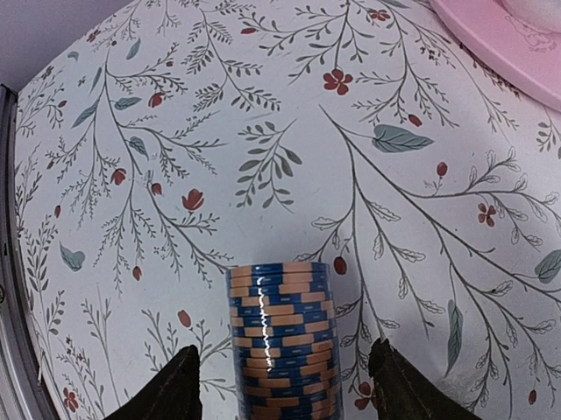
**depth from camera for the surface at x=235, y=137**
15.7 cm.

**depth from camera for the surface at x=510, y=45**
14.9 cm.

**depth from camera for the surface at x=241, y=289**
9.6 cm.

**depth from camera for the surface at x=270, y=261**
13.5 cm.

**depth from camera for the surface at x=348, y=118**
15.2 cm.

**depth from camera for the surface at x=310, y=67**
16.6 cm.

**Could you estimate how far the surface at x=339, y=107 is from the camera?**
15.4 cm.

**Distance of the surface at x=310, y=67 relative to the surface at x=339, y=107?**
3.5 cm.

